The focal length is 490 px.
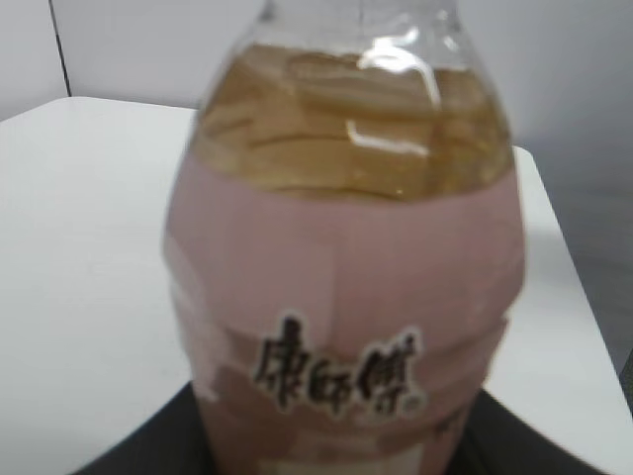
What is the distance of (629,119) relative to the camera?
459 millimetres

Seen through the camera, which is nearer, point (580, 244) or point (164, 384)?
point (164, 384)

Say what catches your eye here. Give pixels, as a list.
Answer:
- clear plastic pink-labelled tea bottle (346, 298)

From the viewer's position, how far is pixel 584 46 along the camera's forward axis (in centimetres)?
44.1

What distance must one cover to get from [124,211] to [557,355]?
29.4cm

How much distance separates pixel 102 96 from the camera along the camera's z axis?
596 millimetres

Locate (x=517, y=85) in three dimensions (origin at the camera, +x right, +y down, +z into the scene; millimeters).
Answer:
(194, -131, 474)

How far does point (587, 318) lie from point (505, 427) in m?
0.229

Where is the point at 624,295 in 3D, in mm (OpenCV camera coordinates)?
(346, 83, 551)

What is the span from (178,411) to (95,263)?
0.246 m

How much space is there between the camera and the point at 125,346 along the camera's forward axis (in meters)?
0.241

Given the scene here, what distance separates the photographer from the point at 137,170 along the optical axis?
41.9 centimetres

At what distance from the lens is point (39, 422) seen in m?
0.202

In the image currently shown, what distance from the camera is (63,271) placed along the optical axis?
292mm

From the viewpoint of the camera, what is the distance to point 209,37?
1.712ft

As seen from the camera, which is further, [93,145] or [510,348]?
[93,145]

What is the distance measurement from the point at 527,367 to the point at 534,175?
0.243 meters
